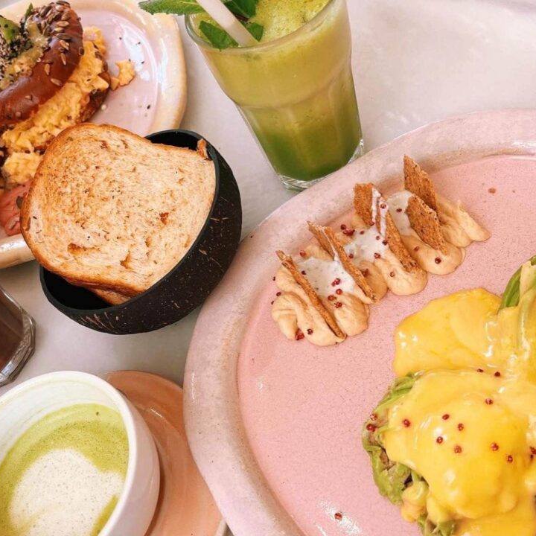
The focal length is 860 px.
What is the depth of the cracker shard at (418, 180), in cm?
51.4
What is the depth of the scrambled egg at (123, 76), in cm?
69.1
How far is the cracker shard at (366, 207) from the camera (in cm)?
52.5
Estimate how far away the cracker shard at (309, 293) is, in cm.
50.8
